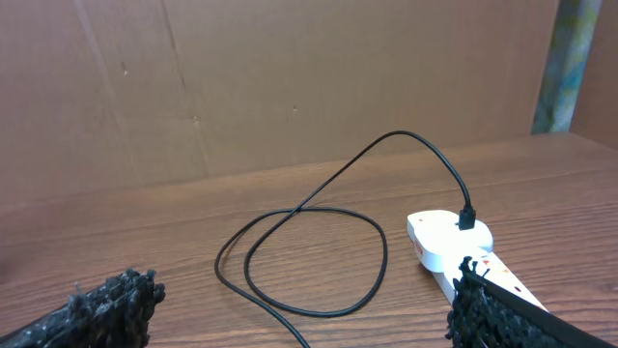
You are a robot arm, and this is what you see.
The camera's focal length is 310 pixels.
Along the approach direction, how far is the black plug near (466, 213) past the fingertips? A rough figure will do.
18 cm

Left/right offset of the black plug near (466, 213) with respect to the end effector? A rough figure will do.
Right 15 cm

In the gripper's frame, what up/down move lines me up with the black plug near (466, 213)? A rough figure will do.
Down 9 cm

